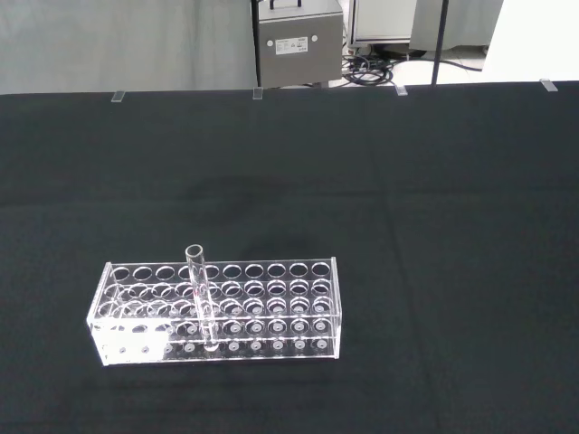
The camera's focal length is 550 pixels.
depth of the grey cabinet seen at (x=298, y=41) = 207.7 cm
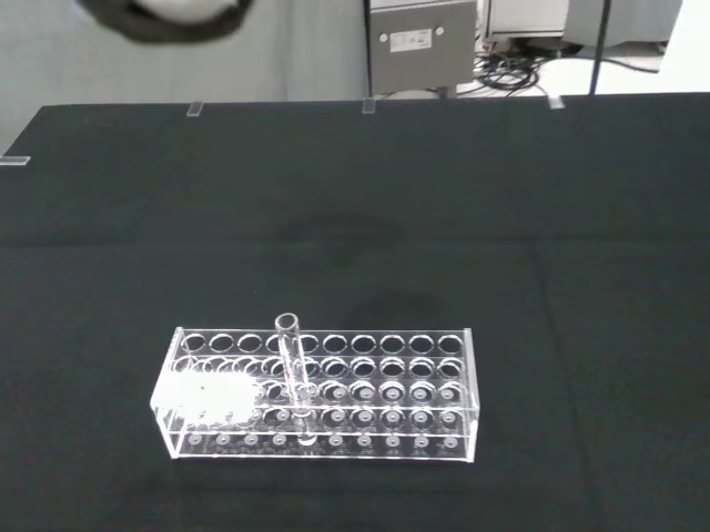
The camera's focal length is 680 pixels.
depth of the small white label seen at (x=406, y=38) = 202.7 cm
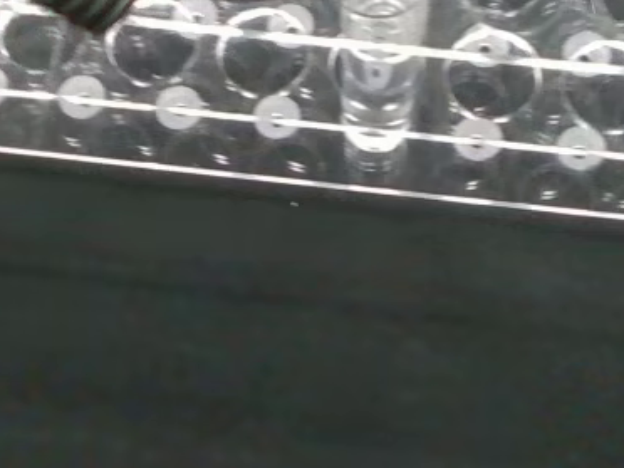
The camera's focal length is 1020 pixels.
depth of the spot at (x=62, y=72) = 25.0 cm
